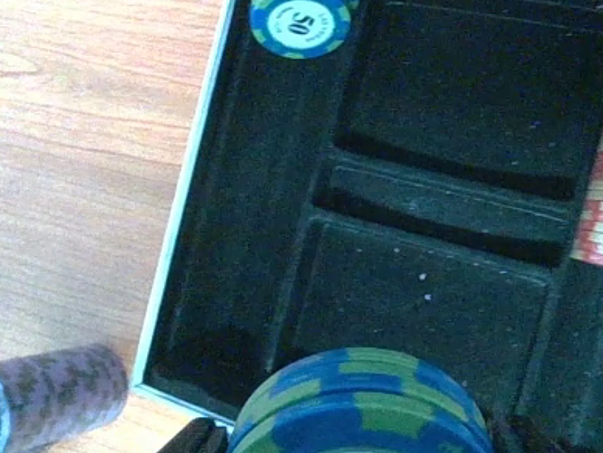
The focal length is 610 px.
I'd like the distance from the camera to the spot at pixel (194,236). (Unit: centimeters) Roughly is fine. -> 26 cm.
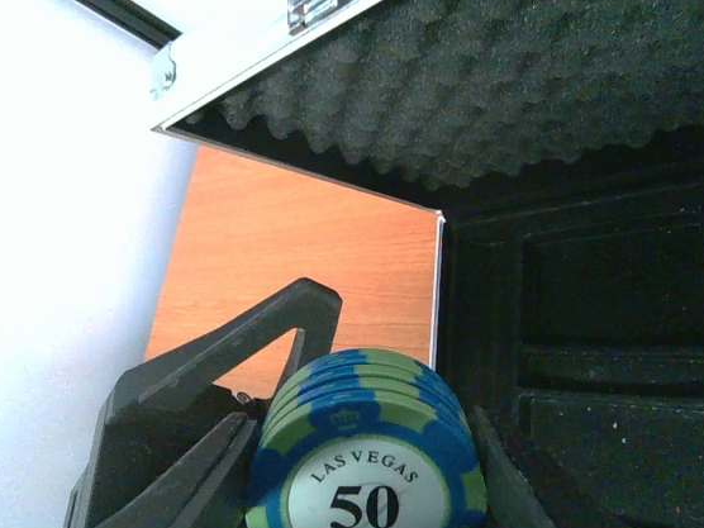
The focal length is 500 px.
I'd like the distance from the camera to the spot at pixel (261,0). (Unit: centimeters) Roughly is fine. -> 15 cm.
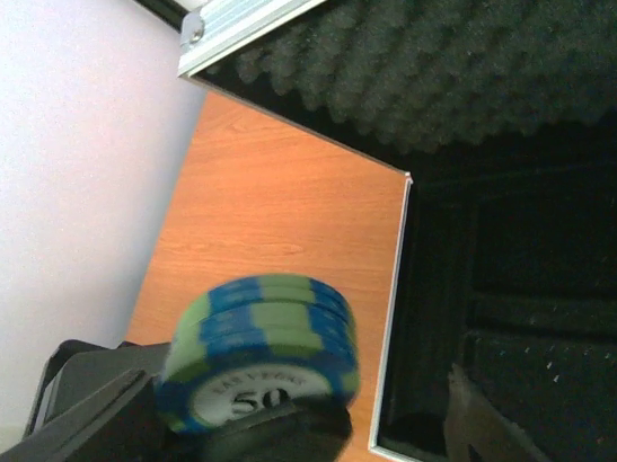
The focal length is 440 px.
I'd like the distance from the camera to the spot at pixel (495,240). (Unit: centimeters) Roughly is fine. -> 31 cm.
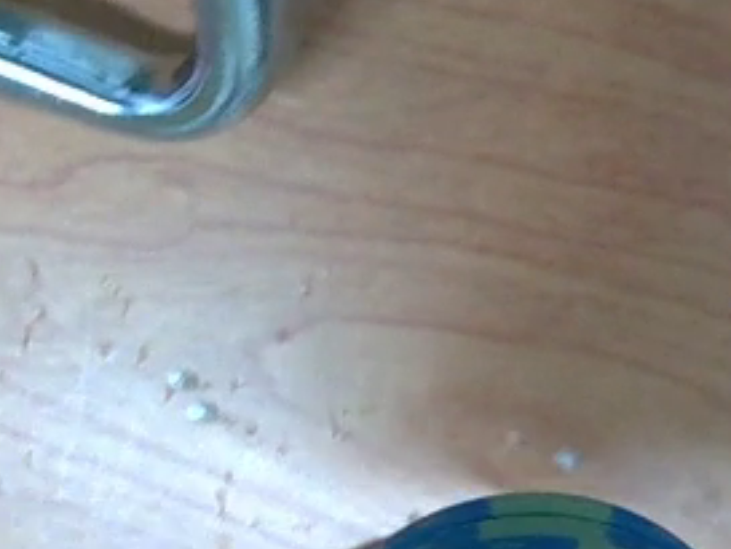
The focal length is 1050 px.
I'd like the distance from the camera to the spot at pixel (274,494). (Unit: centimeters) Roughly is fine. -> 14 cm.
